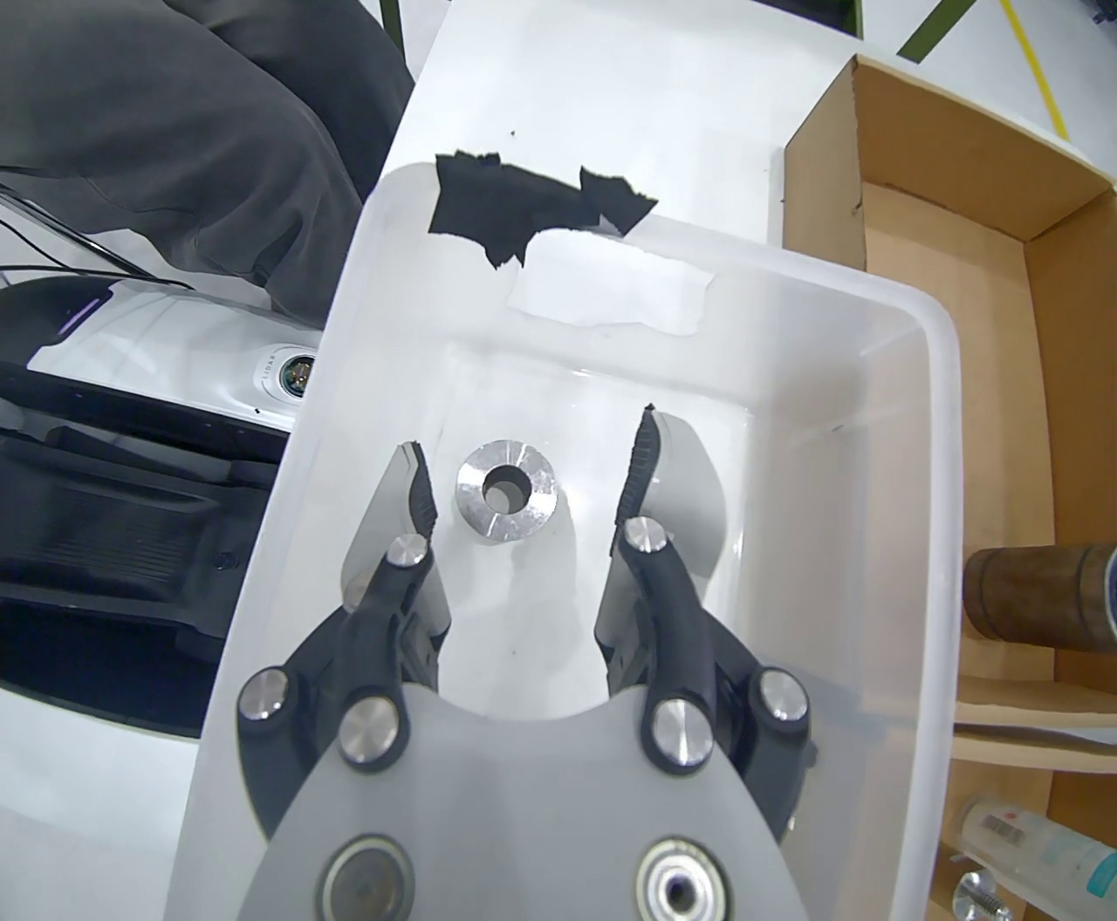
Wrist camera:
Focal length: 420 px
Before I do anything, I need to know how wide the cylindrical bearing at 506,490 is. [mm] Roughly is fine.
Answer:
About 37 millimeters.
